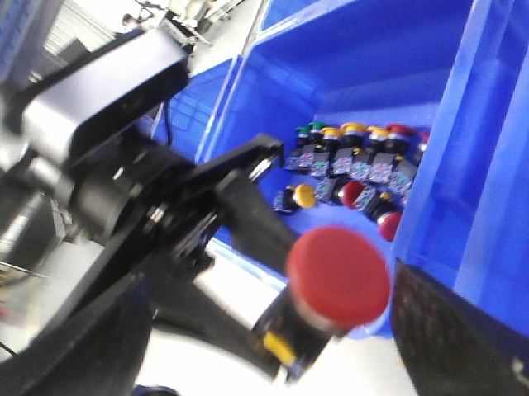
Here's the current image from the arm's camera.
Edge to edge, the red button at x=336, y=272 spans 4cm.
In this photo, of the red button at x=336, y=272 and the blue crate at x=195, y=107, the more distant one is the blue crate.
